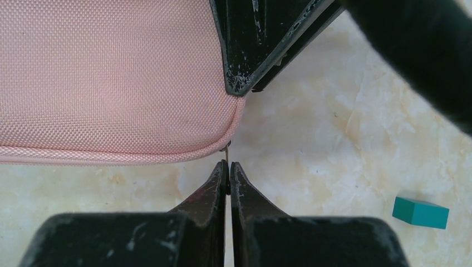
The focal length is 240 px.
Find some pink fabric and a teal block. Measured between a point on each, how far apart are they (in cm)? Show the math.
Pink fabric: pixel (115, 98), depth ≈ 12.3 cm
Teal block: pixel (422, 213), depth ≈ 26.5 cm
Offset in the image plane ≈ 28.9 cm
Depth offset = 26.5 − 12.3 = 14.2 cm
Total distance = √(offset in the image plane² + depth offset²) = √(28.9² + 14.2²) = 32.2 cm
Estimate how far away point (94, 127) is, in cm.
12.0
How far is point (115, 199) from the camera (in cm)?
22.1
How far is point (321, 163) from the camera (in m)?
0.264
